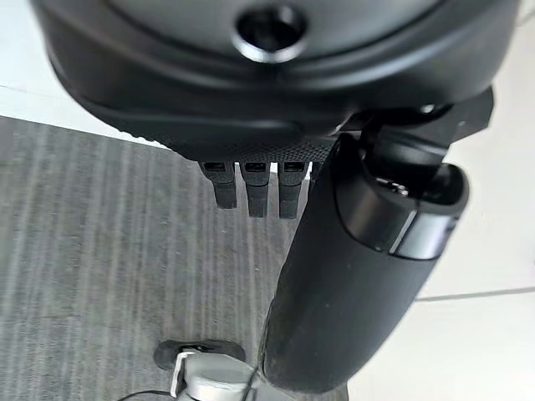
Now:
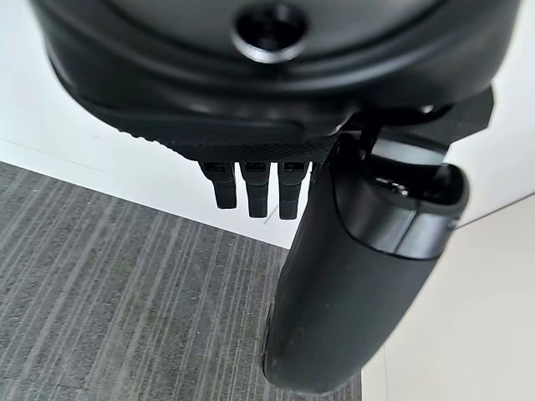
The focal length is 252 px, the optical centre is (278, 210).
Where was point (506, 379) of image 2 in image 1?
hidden
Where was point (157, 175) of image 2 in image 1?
hidden
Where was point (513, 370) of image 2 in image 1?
hidden
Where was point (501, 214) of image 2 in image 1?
hidden
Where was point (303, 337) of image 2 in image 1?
on the gripper
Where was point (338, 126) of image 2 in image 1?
on the gripper
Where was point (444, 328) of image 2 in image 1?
hidden
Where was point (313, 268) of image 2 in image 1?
on the gripper
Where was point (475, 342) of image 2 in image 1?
hidden
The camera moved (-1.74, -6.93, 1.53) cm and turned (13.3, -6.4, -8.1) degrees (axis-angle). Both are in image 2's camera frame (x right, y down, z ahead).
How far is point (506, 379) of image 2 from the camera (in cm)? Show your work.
Match in image 1: hidden, so can't triangulate
Depth ≈ 37.9 cm
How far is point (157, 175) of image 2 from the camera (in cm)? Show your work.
Match in image 1: hidden, so can't triangulate
Depth ≈ 54.9 cm
